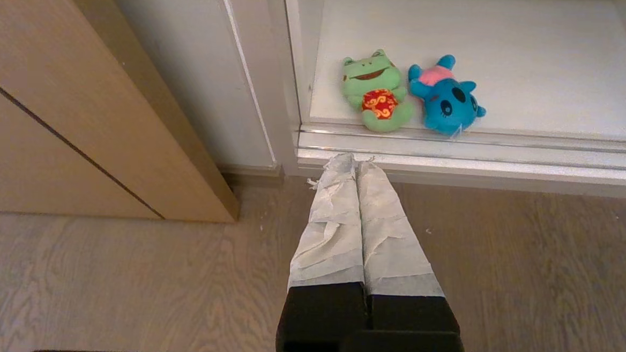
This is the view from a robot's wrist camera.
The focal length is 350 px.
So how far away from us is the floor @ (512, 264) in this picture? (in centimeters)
70cm
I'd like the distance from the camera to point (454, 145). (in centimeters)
75cm
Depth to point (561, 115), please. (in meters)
0.76m
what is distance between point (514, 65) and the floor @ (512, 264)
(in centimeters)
47cm
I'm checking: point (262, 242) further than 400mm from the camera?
yes
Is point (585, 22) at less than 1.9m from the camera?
yes
